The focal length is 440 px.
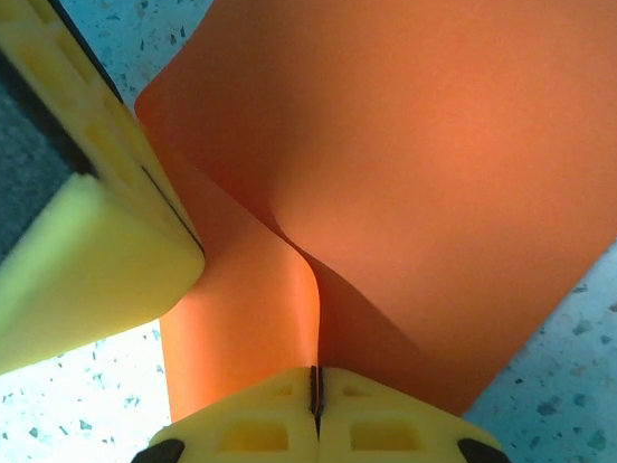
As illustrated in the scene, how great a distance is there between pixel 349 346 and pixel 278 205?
34 millimetres

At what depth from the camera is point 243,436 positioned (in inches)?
2.83

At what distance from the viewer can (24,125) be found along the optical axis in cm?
4.1

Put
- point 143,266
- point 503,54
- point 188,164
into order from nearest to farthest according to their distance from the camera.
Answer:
point 143,266
point 503,54
point 188,164

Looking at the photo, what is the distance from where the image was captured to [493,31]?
0.09 m

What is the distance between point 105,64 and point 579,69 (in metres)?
0.11

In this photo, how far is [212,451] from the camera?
0.201ft

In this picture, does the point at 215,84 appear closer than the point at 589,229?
No

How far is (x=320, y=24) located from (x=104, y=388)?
104mm

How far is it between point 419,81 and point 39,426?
131 mm

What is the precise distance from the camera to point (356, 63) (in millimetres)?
93

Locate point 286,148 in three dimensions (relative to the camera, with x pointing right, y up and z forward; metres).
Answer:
(-0.005, 0.019, 0.098)

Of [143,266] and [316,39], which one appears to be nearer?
[143,266]

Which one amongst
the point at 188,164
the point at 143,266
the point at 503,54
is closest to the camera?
the point at 143,266

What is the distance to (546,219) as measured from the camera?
8.2 cm

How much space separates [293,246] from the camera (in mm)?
97

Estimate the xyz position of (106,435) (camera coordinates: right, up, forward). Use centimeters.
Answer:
(-5.2, -5.3, 11.3)

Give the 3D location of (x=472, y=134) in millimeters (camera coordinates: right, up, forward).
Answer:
(33, 19, 86)

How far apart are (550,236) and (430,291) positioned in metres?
0.03

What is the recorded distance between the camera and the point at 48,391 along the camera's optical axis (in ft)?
0.39

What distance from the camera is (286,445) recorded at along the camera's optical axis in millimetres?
69

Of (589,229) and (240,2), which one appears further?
(240,2)
